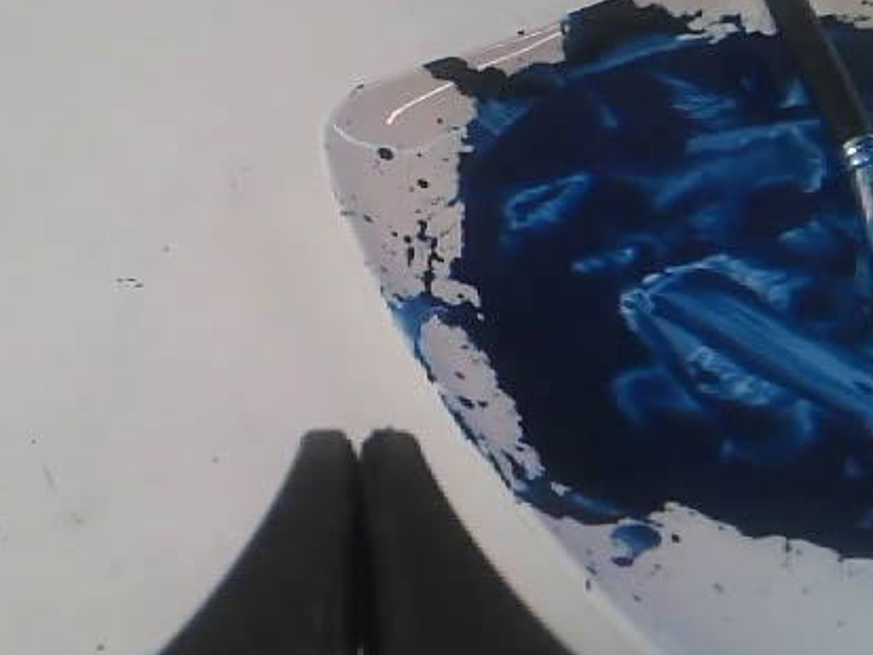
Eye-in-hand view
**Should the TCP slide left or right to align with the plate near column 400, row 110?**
Right.

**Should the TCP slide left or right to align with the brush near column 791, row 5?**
Right.

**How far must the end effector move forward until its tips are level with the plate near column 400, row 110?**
Roughly 20.1 cm.

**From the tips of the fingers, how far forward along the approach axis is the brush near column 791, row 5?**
Roughly 23.1 cm.

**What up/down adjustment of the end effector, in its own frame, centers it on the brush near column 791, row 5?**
Up: 2.3 cm.

